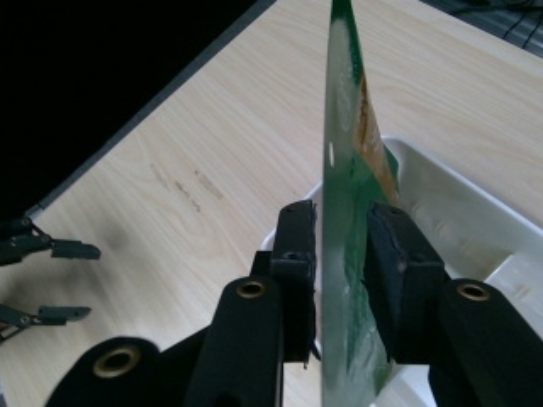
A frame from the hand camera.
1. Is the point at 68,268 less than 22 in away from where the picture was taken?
Yes
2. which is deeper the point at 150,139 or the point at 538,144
The point at 150,139
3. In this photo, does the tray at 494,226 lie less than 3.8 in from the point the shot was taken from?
No
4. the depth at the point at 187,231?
15.1 in
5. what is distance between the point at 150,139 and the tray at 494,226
14.7 in
